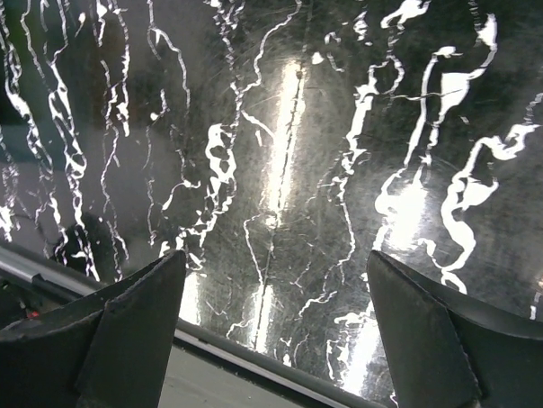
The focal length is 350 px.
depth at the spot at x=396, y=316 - 0.11 metres
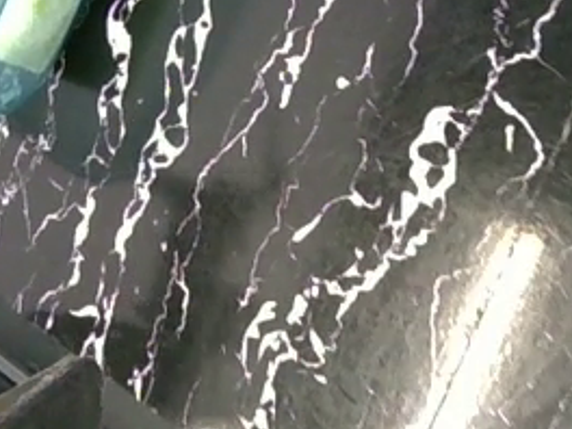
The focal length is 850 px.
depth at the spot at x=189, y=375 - 0.44 metres
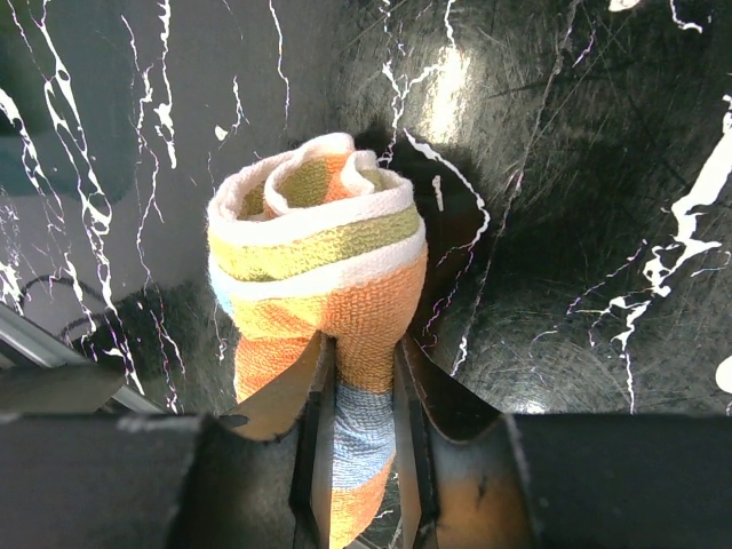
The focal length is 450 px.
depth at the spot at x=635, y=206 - 0.11 metres
